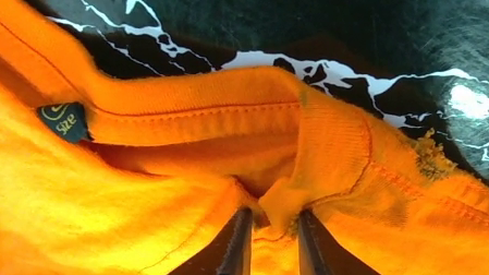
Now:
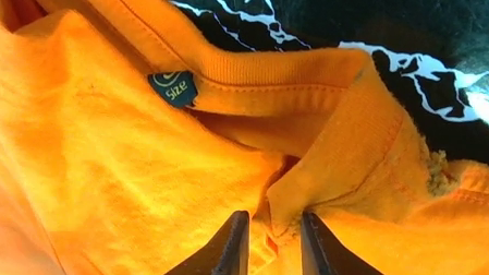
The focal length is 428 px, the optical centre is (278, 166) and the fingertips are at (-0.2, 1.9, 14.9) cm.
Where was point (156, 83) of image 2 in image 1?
[45, 117]
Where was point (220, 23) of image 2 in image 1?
[106, 39]
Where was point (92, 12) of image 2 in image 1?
out of view
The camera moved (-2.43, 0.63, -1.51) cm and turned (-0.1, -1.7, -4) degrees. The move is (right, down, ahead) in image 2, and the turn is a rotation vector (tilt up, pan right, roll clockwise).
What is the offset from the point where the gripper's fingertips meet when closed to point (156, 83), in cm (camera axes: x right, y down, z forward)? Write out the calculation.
In image 1: (45, 117)
Lens distortion: small
Without the rotation = (45, 117) rotated by (0.1, 1.7, 4) degrees = (65, 102)
Disparity in x = 65 − 156 = -91 px
Pixels from centre = 65 − 278 = -213 px
Depth = (focal length × move right − pixels from centre × move ahead) / disparity = (428 × (-2.43) − (-213) × (-1.51)) / (-91) = (-1040.04 − 321.63) / (-91) = -1361.67 / (-91) = 15.0 cm
Right of the camera = (x − centre x) × depth / focal length = (156 − 278) × 15.0 / 428 = -4.3 cm
Down from the camera = (y − centre y) × depth / focal length = (83 − 166) × 15.0 / 428 = -2.9 cm
Offset = (right, down, depth) − fingertips = (-4.3, -2.9, 15.0) − (-0.2, 1.9, 14.9) = (-4.1, -4.8, 0.1) cm
If I closed now, would that point be between the fingertips? no
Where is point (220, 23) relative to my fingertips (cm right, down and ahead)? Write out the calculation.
In image 1: (106, 39)
Lens distortion: small
Without the rotation = (106, 39) rotated by (0.1, 1.7, 4) degrees = (130, 28)
Disparity in x = 130 − 220 = -90 px
Pixels from centre = 130 − 278 = -148 px
Depth = (focal length × move right − pixels from centre × move ahead) / disparity = (428 × (-2.43) − (-148) × (-1.51)) / (-90) = (-1040.04 − 223.48) / (-90) = -1263.52 / (-90) = 14.0 cm
Right of the camera = (x − centre x) × depth / focal length = (220 − 278) × 14.0 / 428 = -1.9 cm
Down from the camera = (y − centre y) × depth / focal length = (23 − 166) × 14.0 / 428 = -4.7 cm
Offset = (right, down, depth) − fingertips = (-1.9, -4.7, 14.0) − (-0.2, 1.9, 14.9) = (-1.7, -6.6, -0.9) cm
If I closed now, would that point be between the fingertips? no
